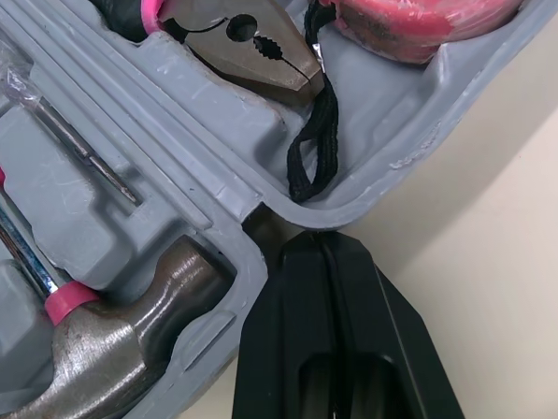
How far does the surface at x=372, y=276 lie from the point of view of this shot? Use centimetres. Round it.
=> 7
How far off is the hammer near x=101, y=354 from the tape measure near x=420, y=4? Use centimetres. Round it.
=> 12
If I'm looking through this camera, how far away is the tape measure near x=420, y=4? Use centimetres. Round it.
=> 10
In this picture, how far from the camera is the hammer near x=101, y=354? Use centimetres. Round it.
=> 9
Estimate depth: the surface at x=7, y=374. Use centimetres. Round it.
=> 10
